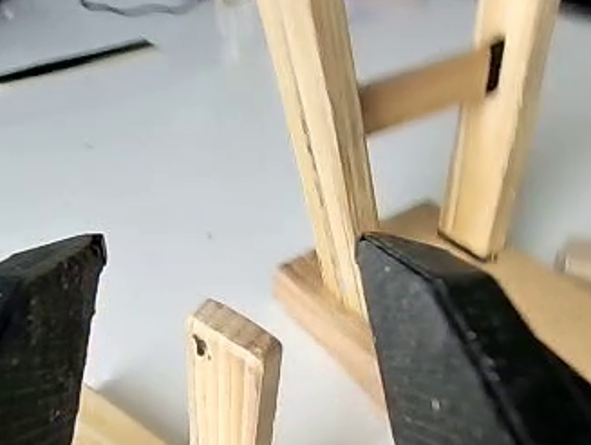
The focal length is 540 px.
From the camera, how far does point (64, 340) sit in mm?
79

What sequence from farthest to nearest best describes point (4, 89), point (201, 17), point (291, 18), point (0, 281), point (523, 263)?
point (201, 17)
point (4, 89)
point (523, 263)
point (291, 18)
point (0, 281)

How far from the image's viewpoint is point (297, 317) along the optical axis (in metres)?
0.33

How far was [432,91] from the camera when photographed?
289 millimetres

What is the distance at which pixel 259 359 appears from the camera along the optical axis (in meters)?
0.14

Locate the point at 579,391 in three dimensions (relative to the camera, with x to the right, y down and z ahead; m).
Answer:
(0.029, 0.018, 0.063)

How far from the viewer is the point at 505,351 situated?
66mm

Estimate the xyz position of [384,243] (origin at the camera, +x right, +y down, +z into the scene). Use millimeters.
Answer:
(14, 3, 92)

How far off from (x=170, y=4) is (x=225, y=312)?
84.3 cm

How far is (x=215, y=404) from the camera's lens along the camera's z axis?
157 millimetres

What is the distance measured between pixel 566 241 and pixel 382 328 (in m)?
0.32

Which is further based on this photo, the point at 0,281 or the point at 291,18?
the point at 291,18

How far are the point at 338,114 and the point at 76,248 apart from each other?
6.64 inches

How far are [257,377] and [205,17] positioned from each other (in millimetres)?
778

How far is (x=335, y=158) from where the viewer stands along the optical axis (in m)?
0.25

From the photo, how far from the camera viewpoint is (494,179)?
32.9cm

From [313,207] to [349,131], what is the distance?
0.150 ft

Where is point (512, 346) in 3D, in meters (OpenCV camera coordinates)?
(0.024, 0.014, 0.066)

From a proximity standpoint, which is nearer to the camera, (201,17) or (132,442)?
(132,442)

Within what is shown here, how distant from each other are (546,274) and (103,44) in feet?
2.06

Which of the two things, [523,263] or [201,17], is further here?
[201,17]

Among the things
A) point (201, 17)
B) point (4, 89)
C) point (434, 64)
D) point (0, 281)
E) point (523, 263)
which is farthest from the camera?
point (201, 17)

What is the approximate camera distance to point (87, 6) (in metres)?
0.87
